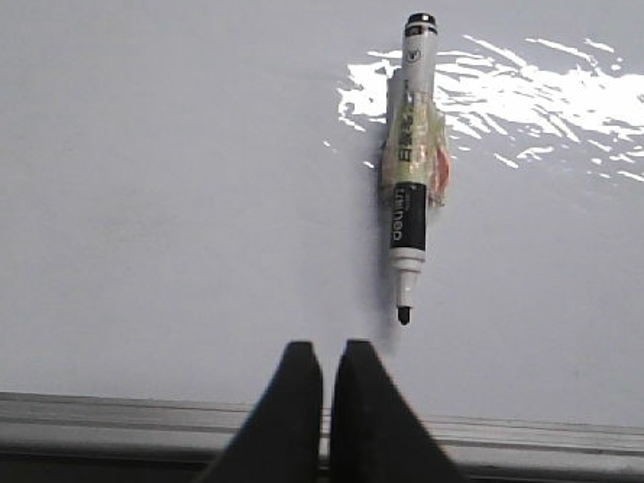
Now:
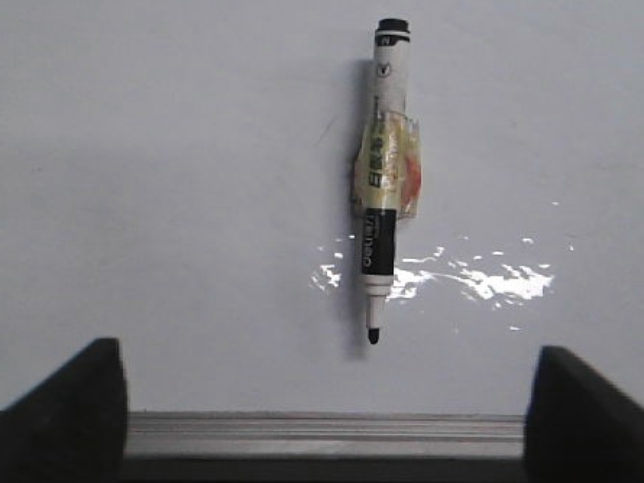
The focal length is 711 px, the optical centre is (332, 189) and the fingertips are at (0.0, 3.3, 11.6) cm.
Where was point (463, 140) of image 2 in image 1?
[489, 141]
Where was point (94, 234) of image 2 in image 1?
[119, 214]
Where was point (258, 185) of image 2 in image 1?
[283, 172]
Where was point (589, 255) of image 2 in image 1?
[625, 254]
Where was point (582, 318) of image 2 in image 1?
[625, 319]
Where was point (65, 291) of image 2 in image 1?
[86, 270]
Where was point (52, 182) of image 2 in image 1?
[79, 163]
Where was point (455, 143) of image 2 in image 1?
[481, 143]
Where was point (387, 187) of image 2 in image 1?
[417, 162]
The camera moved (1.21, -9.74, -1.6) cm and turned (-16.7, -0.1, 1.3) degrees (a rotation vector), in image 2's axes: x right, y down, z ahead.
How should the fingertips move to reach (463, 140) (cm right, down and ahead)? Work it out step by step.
Match in image 1: (489, 141)
Lens distortion: small
Corrected for the turn = (489, 141) rotated by (16.7, 0.1, -1.3) degrees = (497, -82)
Parallax in y = -82 - 140 = -222 px
Pixels from centre = -82 - 189 = -271 px
Depth = (focal length · move down - pixels from centre · move ahead) / parallax = (711 · (-9.74) - (-271) · (-1.6)) / (-222) = (-6925.14 - 433.6) / (-222) = -7358.74 / (-222) = 33.1 cm
Right of the camera = (x - centre x) · depth / focal length = (463 - 332) · 33.1 / 711 = 6.1 cm
Down from the camera = (y - centre y) · depth / focal length = (140 - 189) · 33.1 / 711 = -2.3 cm
From the fingertips = (right, down, depth) - fingertips = (6.1, -2.3, 33.1) - (0.0, 3.3, 11.6) = (6.1, -5.6, 21.5) cm
Between the fingers? no
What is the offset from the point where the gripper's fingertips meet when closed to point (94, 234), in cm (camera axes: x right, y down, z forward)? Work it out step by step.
Match in image 1: (119, 214)
Lens distortion: small
Corrected for the turn = (119, 214) rotated by (16.7, 0.1, -1.3) degrees = (112, 8)
Parallax in y = 8 - 234 = -226 px
Pixels from centre = 8 - 189 = -181 px
Depth = (focal length · move down - pixels from centre · move ahead) / parallax = (711 · (-9.74) - (-181) · (-1.6)) / (-226) = (-6925.14 - 289.6) / (-226) = -7214.74 / (-226) = 31.9 cm
Right of the camera = (x - centre x) · depth / focal length = (94 - 332) · 31.9 / 711 = -10.7 cm
Down from the camera = (y - centre y) · depth / focal length = (234 - 189) · 31.9 / 711 = 2.0 cm
From the fingertips = (right, down, depth) - fingertips = (-10.7, 2.0, 31.9) - (0.0, 3.3, 11.6) = (-10.7, -1.3, 20.3) cm
Between the fingers? no
